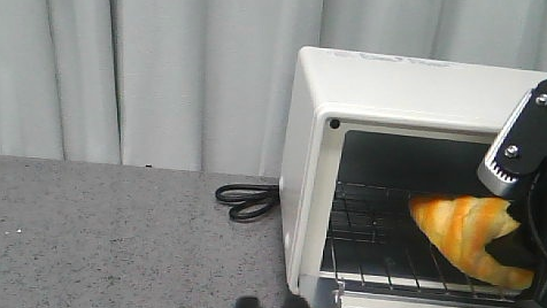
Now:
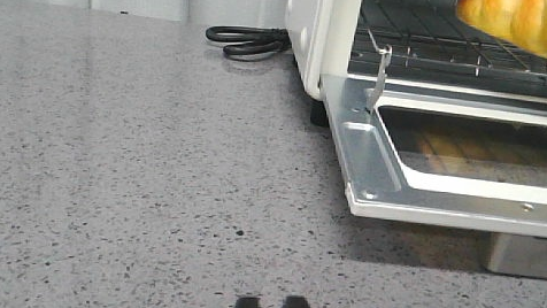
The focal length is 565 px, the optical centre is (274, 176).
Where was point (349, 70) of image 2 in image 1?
[321, 269]
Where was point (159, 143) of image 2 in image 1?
out of view
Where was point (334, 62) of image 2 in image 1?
[310, 264]
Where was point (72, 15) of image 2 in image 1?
[107, 175]
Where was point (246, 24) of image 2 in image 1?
[250, 168]
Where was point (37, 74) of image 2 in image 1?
[84, 260]
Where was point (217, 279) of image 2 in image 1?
out of view
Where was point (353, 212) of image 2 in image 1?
out of view
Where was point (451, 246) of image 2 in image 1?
out of view
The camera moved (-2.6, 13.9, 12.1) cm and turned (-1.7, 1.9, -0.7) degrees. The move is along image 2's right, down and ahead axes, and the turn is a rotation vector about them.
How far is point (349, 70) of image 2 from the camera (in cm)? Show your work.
Match in image 1: (321, 269)
Lens distortion: small
With the camera's turn undone = (321, 269) rotated by (1.7, -1.9, 0.7) degrees = (301, 252)
Shift in y = 252 - 70 = 182 px
Pixels from centre = 252 - 176 = 76 px
Depth = (focal length × move down - pixels from centre × move ahead) / shift = (565 × 13.9 - 76 × 12.1) / 182 = (7853.5 - 919.6) / 182 = 6933.9 / 182 = 38.1 cm
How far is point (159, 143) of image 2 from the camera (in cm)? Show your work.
Match in image 1: out of view, so can't triangulate
Estimated depth ≈ 35.1 cm
